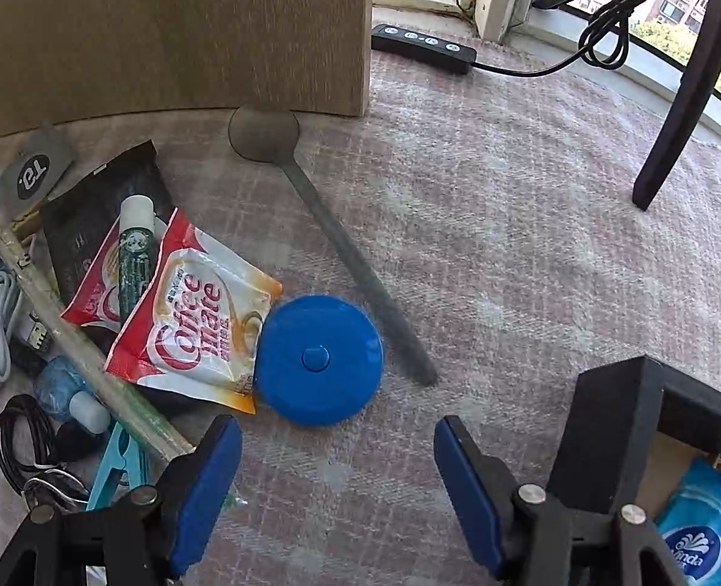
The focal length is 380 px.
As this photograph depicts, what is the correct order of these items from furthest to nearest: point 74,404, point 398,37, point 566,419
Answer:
point 398,37
point 566,419
point 74,404

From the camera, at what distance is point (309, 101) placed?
175mm

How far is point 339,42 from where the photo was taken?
5.59 inches

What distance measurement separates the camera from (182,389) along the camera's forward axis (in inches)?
4.23

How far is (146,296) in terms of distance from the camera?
10.3cm

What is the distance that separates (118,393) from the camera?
11.5 cm

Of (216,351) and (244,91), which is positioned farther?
(244,91)

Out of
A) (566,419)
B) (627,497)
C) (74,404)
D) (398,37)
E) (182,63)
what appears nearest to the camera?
(627,497)

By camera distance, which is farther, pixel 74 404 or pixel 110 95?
pixel 110 95

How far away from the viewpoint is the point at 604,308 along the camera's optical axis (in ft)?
0.486

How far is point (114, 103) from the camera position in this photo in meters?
0.183

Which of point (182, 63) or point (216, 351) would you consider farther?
point (182, 63)

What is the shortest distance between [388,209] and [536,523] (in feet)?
0.440

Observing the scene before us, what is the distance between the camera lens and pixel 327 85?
0.165m

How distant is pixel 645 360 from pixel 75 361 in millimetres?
210

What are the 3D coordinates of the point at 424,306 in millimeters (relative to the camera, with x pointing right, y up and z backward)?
(26, -5, -149)

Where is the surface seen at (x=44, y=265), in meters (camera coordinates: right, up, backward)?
(-0.165, 0.019, -0.146)

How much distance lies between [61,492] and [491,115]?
282 mm

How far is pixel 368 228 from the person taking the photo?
16.0 centimetres

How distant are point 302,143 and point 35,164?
198 mm

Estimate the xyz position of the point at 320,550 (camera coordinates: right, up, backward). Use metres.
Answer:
(-0.014, -0.099, -0.119)

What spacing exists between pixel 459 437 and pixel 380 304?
0.066 meters

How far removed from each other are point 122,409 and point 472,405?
0.436 feet
